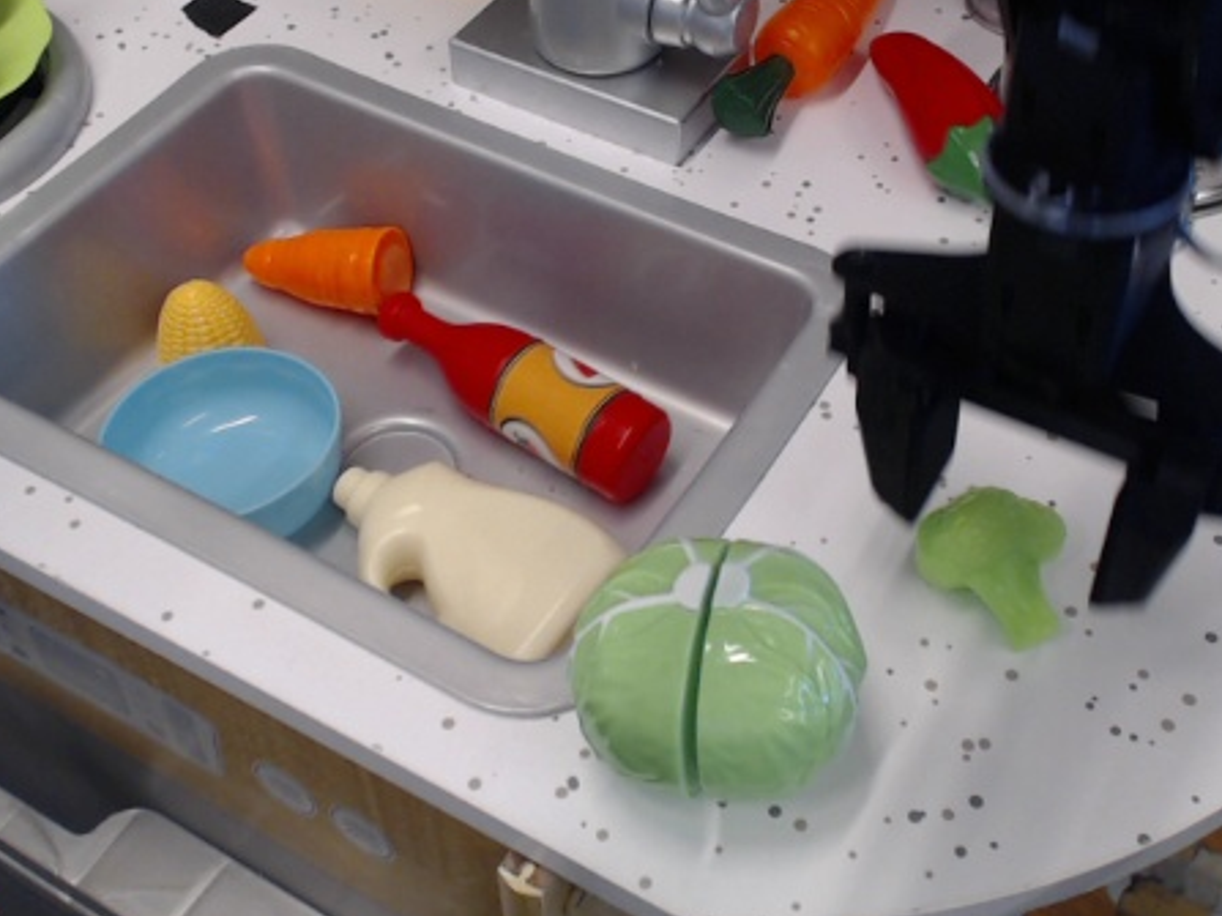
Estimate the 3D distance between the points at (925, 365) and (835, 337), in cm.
2.3
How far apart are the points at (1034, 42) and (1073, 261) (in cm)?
4.7
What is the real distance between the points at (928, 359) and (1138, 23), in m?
0.101
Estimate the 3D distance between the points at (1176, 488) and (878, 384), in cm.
6.7
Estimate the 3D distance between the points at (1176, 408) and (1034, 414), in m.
0.036
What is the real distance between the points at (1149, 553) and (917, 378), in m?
0.062
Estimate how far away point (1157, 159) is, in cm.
30.8
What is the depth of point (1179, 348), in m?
0.347
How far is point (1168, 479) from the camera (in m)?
0.343
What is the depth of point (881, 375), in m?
0.368
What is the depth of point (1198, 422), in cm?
34.6
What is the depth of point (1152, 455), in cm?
35.0
